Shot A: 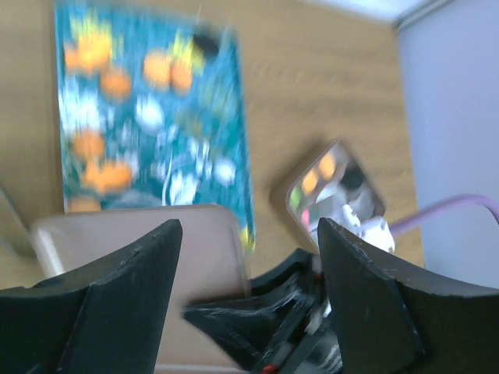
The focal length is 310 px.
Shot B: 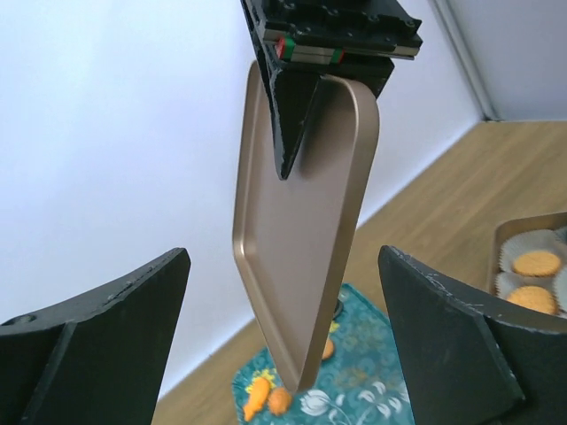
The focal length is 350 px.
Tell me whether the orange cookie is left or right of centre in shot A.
left
